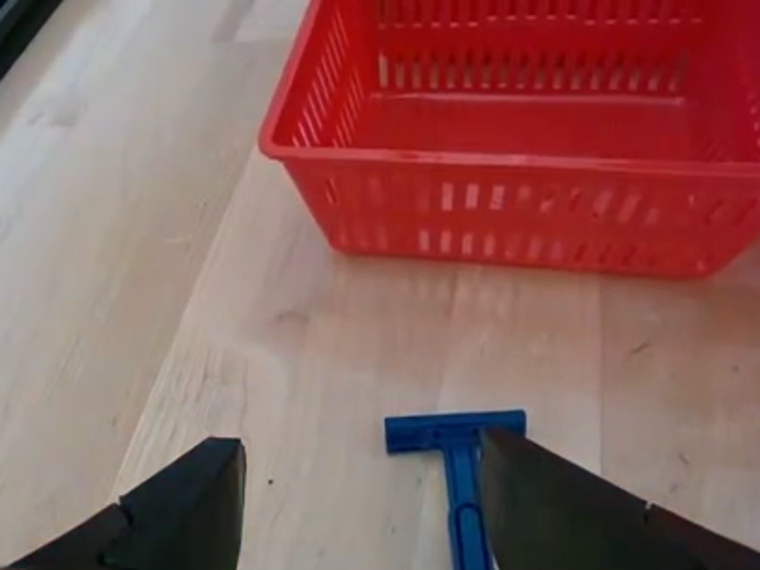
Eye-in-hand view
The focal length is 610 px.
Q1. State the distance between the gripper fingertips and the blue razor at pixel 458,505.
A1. 2.9 inches

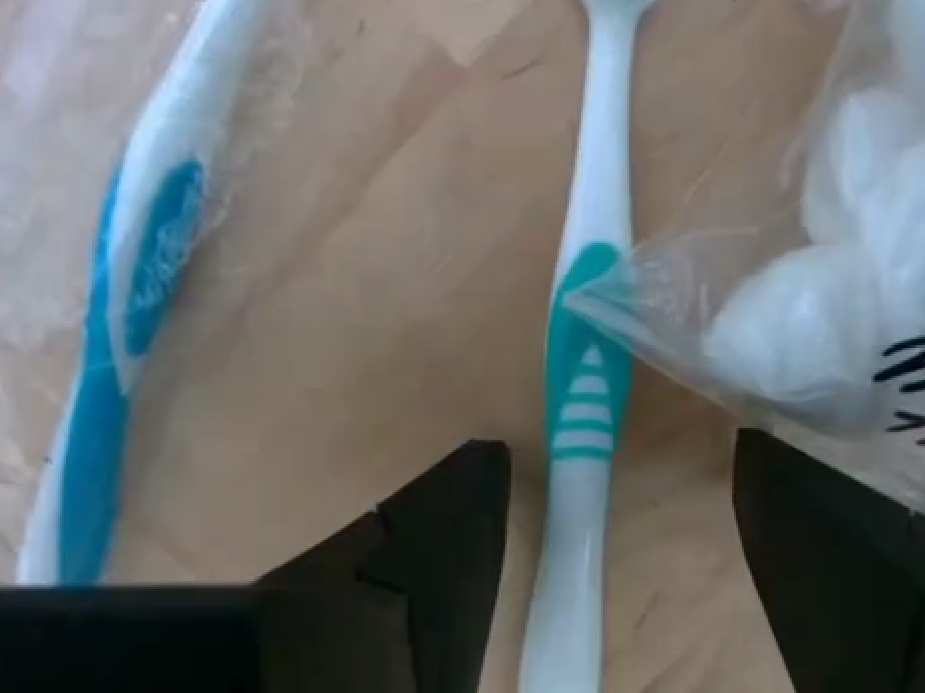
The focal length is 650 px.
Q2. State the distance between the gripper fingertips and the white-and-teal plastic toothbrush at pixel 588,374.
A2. 0.7 inches

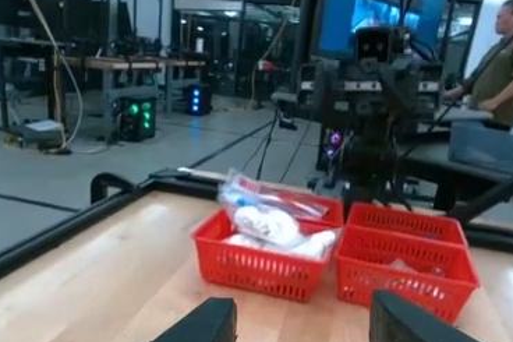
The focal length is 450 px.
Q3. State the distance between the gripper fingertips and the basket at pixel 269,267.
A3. 14.9 inches

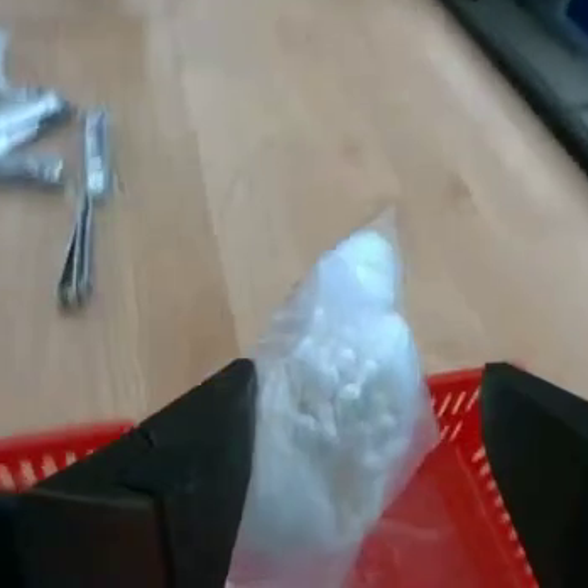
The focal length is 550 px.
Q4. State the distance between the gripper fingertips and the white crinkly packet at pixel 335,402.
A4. 0.7 inches

